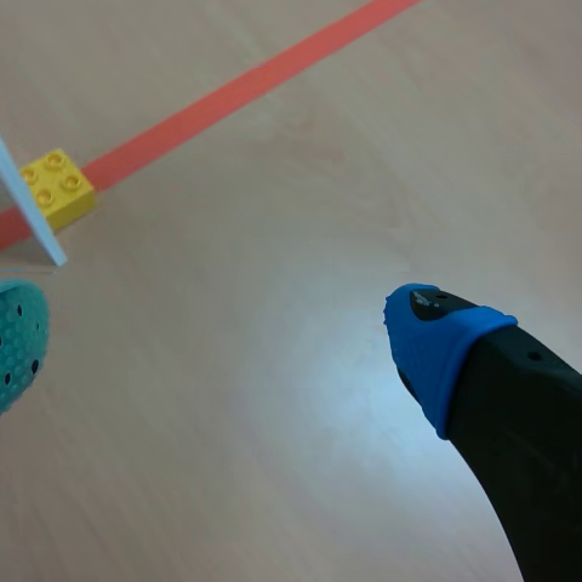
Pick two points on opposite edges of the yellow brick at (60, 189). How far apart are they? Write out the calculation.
True size: about 3.6 cm
Edges: (40, 157), (78, 217)
Apparent size = sqrt((78 - 40)^2 + (217 - 157)^2) = 71 px
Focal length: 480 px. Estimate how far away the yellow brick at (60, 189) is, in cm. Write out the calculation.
Depth = focal length * true size / apparent size = 480 * 3.6 / 71 = 24.3 cm
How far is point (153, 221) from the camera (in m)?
0.274
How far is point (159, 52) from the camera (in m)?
0.311
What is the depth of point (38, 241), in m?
0.264
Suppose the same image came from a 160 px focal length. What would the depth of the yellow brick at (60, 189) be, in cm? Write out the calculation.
Depth = focal length * true size / apparent size = 160 * 3.6 / 71 = 8.1 cm
